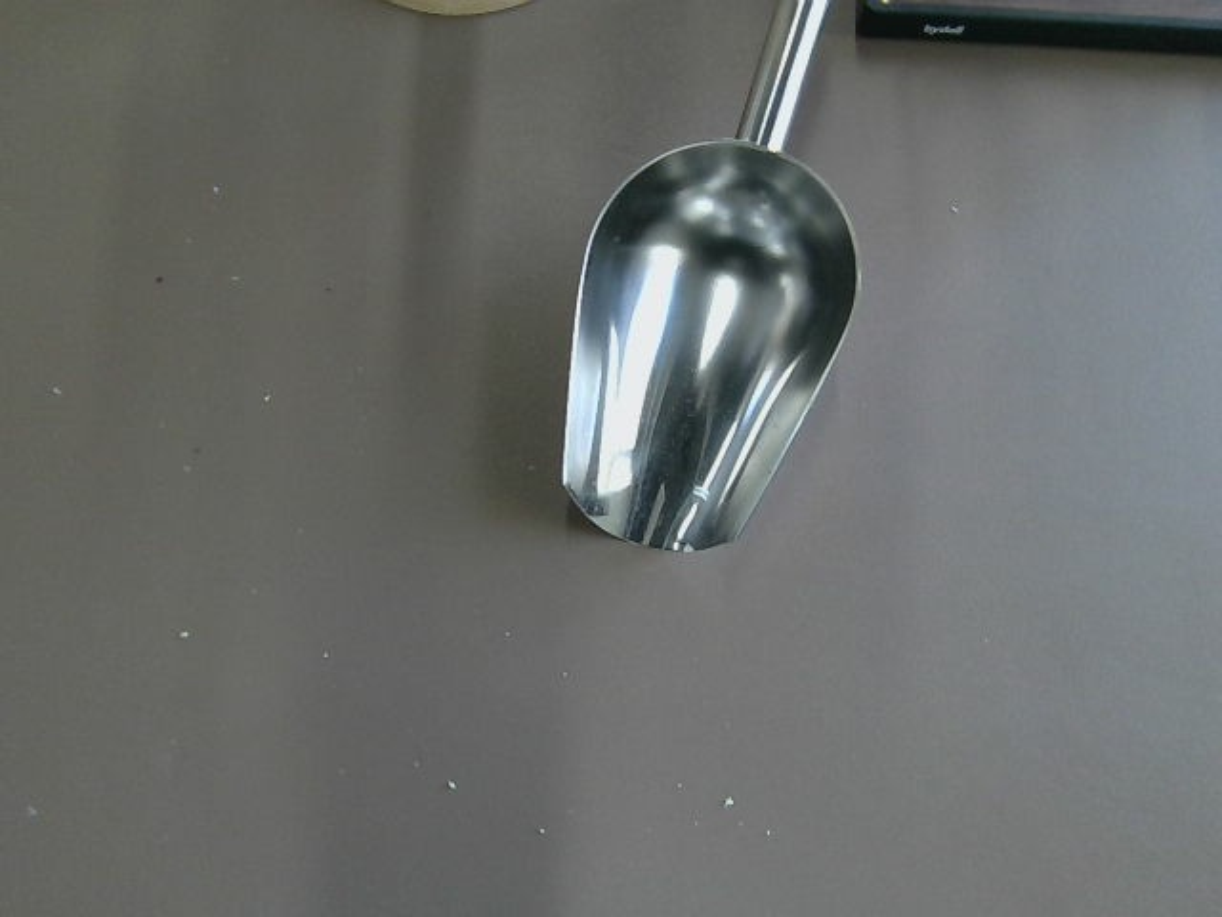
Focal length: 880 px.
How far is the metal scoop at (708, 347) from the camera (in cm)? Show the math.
Physical span ≈ 16.4 cm
Endpoints: (677, 550), (747, 97)
Span in pixels = √((747 - 677)² + (550 - 97)²) = 458 px
Distance = focal length · physical span / span in pixels = 880 · 16.4 / 458 = 31.5 cm
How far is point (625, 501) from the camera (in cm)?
32.5
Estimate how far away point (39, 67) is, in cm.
37.3
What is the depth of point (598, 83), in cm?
36.5
